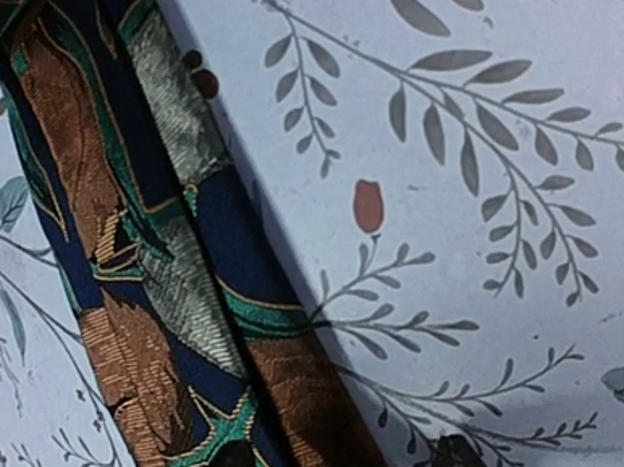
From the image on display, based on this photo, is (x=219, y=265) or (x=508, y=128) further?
(x=219, y=265)

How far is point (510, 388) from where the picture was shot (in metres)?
0.091

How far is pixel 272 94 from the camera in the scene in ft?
0.341

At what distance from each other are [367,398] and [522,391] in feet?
0.100

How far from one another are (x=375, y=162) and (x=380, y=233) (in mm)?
13

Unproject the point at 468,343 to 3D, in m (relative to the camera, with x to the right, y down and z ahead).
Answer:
(0.027, 0.020, 0.093)

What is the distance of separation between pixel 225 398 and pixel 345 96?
0.218 ft

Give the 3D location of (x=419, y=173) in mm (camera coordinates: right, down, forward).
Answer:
(18, -10, 92)

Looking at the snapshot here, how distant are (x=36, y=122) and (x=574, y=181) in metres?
0.125

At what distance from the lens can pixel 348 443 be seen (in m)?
0.106

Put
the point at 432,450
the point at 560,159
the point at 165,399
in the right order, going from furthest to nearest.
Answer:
the point at 165,399 → the point at 432,450 → the point at 560,159

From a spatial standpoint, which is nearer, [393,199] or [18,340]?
[393,199]

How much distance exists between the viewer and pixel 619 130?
7.4 centimetres

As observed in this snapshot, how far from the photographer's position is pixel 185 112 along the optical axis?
111 mm

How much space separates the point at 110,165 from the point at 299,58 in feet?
0.162

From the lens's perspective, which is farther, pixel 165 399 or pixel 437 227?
pixel 165 399

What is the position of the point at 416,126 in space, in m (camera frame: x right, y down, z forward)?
(0.018, -0.018, 0.091)

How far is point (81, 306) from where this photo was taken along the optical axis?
135 mm

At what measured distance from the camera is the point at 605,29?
72 millimetres

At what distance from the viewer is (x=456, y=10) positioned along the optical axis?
84mm

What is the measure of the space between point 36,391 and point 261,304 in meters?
0.117

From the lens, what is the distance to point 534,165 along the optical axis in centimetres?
8.2

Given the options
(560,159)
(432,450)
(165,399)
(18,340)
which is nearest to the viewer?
(560,159)
